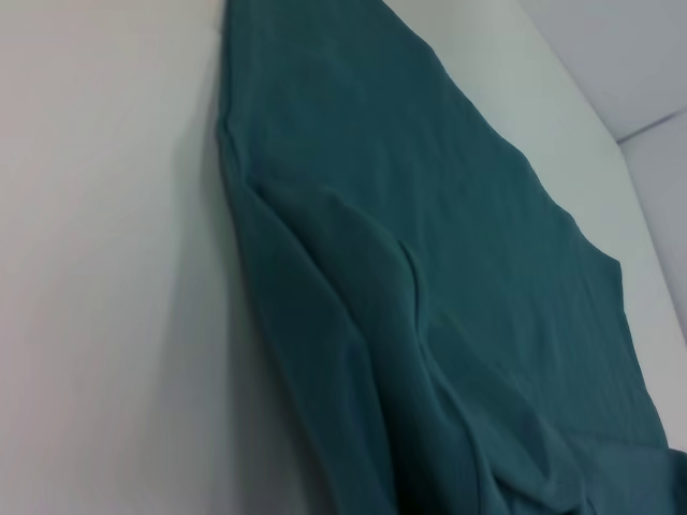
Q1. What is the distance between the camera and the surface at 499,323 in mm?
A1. 409

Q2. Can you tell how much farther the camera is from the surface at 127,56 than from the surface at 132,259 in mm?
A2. 36

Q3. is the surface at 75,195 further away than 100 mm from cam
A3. Yes

